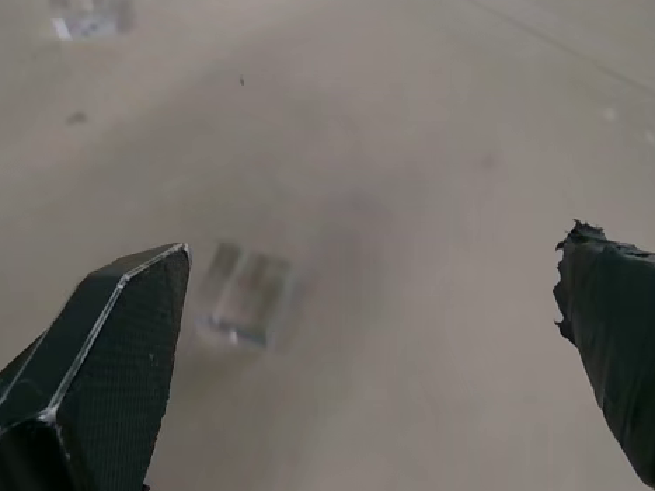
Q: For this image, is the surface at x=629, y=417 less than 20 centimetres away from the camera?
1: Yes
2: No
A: 1
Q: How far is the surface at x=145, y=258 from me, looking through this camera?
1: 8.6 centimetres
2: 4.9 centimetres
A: 1
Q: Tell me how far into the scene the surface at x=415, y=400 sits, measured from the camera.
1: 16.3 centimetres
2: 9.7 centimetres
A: 1
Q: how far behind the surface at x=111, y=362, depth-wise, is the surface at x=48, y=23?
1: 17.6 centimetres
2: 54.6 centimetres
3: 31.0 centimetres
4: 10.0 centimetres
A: 1
